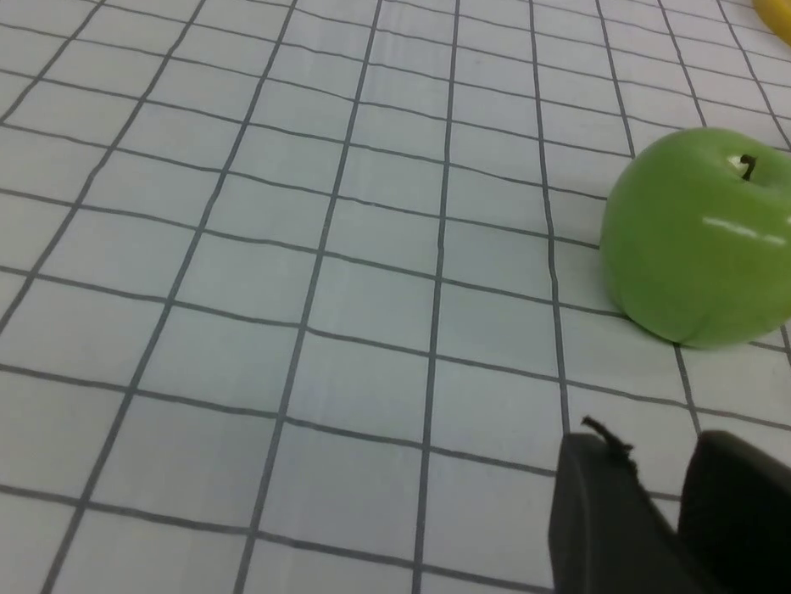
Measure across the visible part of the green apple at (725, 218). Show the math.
True size ≈ 7.8 cm
Edges: (665, 339), (762, 144)
Size in the image = √((762 − 665)² + (339 − 144)²) = 218 px
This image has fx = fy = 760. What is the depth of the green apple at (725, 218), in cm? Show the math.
Distance = focal length × true size ÷ size in the image = 760 × 7.8 ÷ 218 = 27.2 cm
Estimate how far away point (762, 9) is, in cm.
54.6
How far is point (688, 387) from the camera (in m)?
0.284
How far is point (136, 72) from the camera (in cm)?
36.1
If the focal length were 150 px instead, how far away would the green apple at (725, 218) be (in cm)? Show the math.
Distance = focal length × true size ÷ size in the image = 150 × 7.8 ÷ 218 = 5.4 cm
